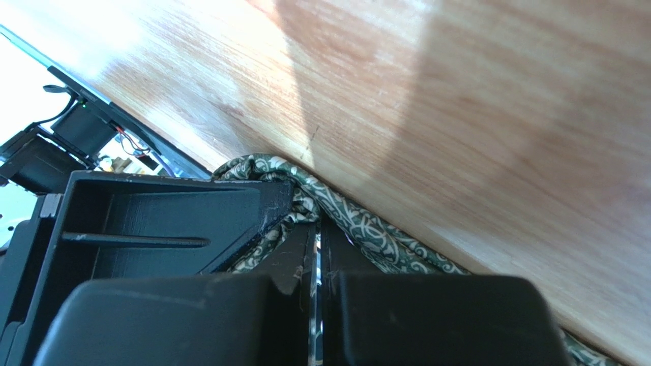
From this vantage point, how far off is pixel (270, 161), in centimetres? 12.3
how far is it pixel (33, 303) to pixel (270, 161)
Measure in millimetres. 95
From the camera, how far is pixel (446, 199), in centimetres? 7.2
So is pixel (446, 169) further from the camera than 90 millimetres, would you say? no
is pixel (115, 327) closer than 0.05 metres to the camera yes
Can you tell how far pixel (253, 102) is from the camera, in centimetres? 9.6
